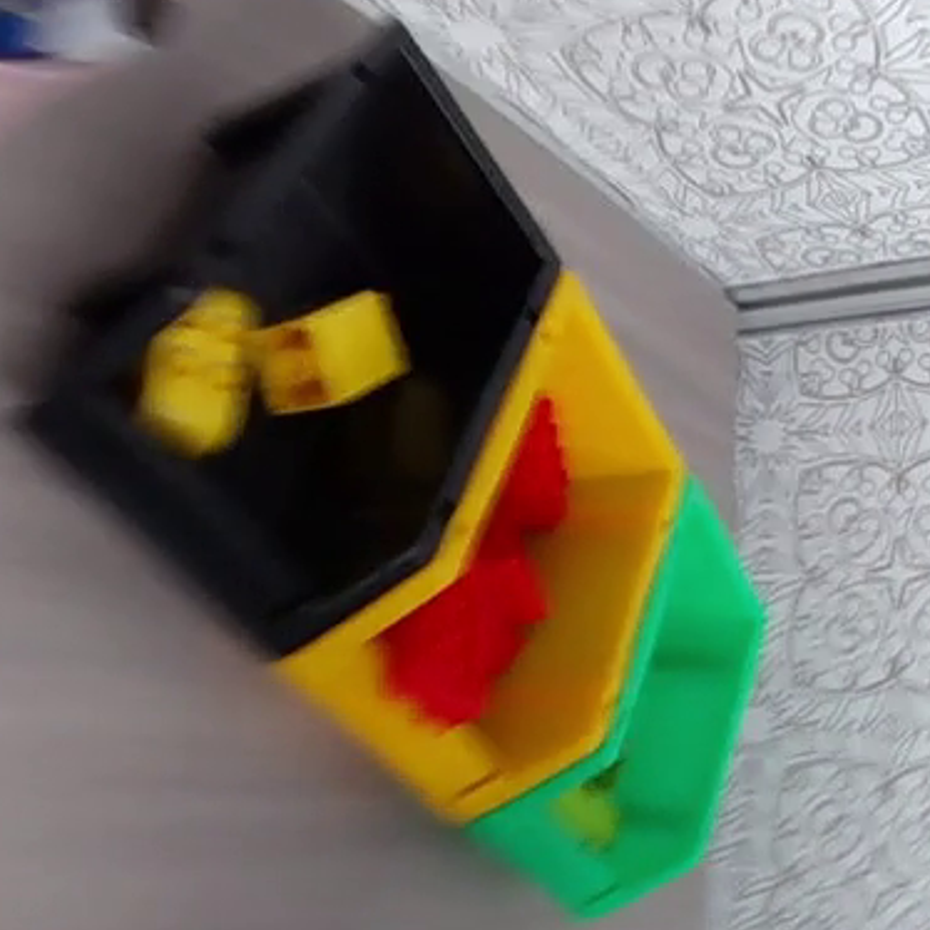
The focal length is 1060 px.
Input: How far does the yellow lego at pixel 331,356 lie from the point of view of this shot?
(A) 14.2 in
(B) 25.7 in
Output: (A) 14.2 in
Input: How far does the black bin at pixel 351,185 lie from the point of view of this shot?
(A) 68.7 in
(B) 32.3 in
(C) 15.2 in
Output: (C) 15.2 in
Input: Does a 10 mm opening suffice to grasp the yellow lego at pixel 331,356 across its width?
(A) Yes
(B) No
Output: (B) No
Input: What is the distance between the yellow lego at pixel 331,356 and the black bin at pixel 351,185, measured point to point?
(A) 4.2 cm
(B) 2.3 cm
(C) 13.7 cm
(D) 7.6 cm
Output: (D) 7.6 cm
